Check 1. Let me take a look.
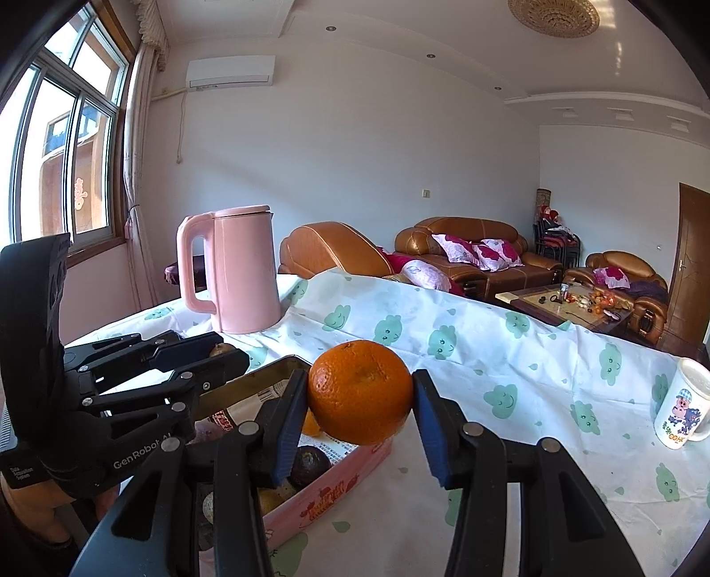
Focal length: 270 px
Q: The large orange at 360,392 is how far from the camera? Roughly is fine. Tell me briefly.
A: 0.1 meters from the camera.
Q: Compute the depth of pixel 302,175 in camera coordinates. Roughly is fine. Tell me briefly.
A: Approximately 2.3 meters.
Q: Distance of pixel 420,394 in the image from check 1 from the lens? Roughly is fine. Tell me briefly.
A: Maybe 0.1 meters.
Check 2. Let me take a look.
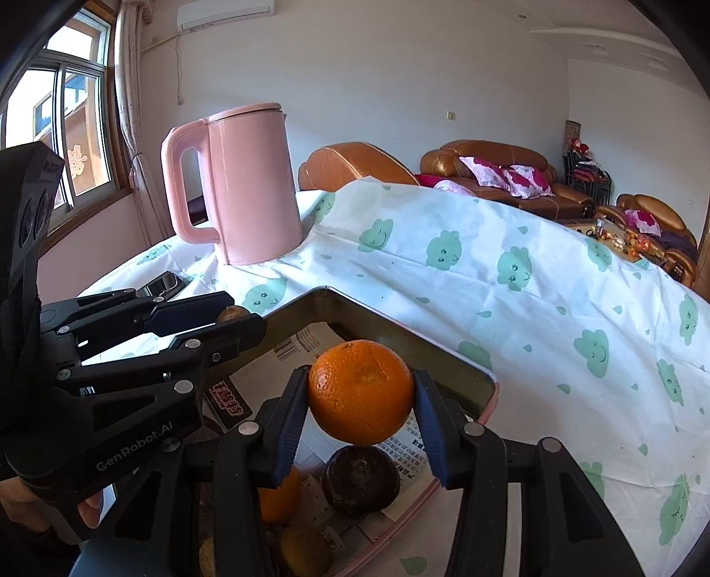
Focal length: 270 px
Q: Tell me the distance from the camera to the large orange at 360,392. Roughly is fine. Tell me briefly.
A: Depth: 0.1 meters.
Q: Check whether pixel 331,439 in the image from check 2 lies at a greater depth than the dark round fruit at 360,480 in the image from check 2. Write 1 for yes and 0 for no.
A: 1
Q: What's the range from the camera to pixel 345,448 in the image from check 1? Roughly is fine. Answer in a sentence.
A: Pixel 345,448 in the image from check 1 sits about 0.2 meters away.
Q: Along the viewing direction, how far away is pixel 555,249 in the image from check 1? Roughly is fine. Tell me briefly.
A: Approximately 3.1 meters.
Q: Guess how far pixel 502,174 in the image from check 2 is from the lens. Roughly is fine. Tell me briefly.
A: About 2.0 meters from the camera.
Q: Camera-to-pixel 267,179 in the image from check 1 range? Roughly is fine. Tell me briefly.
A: 2.1 meters, roughly.
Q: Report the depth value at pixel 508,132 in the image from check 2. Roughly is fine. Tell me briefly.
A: Maybe 2.4 meters.
